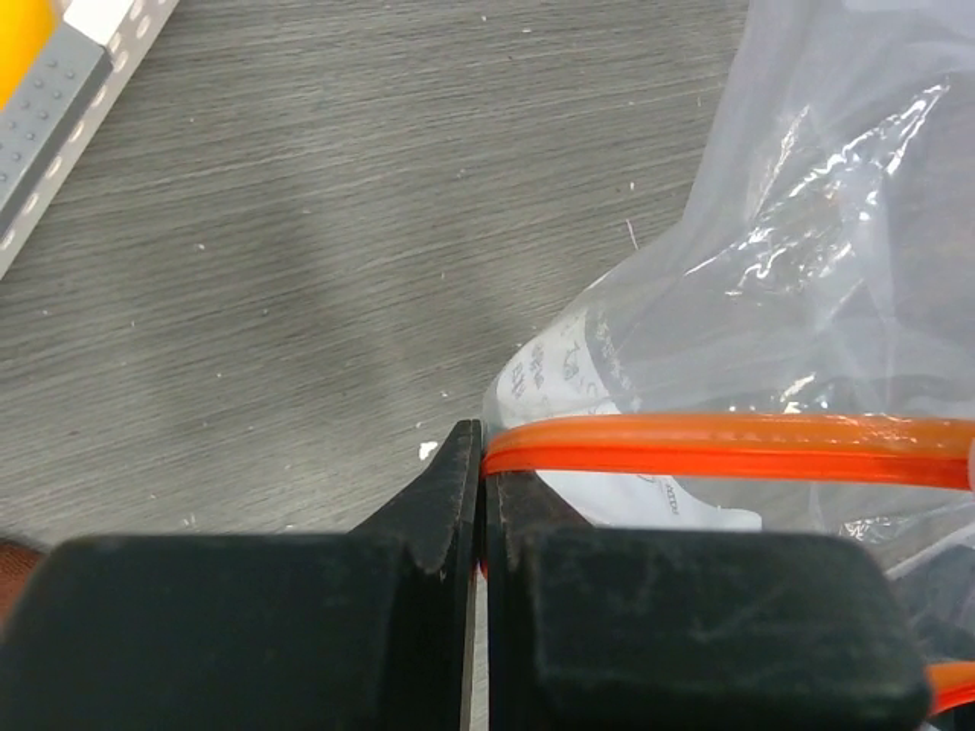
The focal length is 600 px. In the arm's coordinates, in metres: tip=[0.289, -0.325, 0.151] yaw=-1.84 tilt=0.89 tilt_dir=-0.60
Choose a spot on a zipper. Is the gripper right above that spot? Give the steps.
Zipper: at (732, 446)
Going straight down, the gripper lands at: (479, 435)
Gap right in the image ≈ 0.028 m
Gap up in the image ≈ 0.005 m
Image right, in the arm's axes = (cos(yaw), sin(yaw)) = (cos(-1.84), sin(-1.84)) = (-0.266, -0.964)
Image up, in the arm's axes = (-sin(yaw), cos(yaw)) = (0.964, -0.266)
Move = gap right × image right + gap up × image up = 0.028 × (-0.266, -0.964) + 0.005 × (0.964, -0.266) = (-0.003, -0.028) m
Target = tip + move = (0.289, -0.325) + (-0.003, -0.028) = (0.286, -0.353) m
Length of the move = √((-0.003)² + (-0.028)²) = 0.028 m
Lined up (within 0.02 m)? 0.028 ≥ 0.02, so no
